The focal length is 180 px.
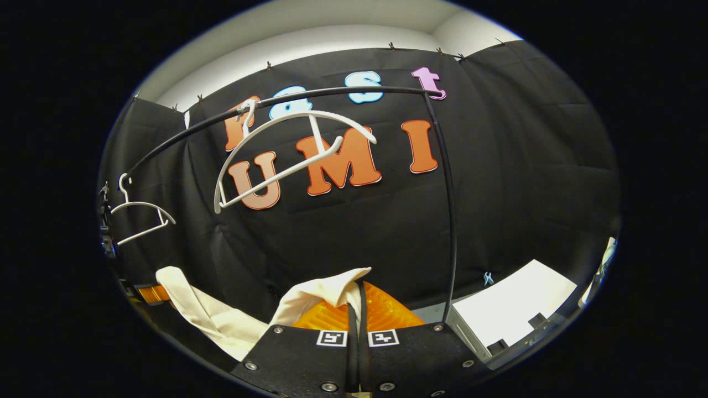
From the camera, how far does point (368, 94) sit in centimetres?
71.4

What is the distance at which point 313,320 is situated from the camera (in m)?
0.08

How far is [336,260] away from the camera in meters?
0.97

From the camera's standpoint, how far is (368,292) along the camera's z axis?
0.11 meters

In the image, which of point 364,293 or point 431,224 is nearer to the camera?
point 364,293

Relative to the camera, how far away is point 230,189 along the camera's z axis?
823 millimetres

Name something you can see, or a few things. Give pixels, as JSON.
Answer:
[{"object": "garment", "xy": [204, 309]}]

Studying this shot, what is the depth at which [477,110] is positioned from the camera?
714mm

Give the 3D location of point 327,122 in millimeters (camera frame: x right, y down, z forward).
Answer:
(-134, -443, 762)

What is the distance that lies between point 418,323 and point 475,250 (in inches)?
48.39

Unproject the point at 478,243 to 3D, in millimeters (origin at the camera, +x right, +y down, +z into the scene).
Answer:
(832, 307, 954)

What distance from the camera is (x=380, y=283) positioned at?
101.2 centimetres

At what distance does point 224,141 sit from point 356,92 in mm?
878

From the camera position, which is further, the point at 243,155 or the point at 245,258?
the point at 245,258

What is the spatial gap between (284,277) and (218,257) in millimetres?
468

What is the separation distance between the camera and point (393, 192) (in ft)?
2.83

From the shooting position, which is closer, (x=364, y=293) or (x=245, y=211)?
(x=364, y=293)

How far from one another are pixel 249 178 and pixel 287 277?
751mm
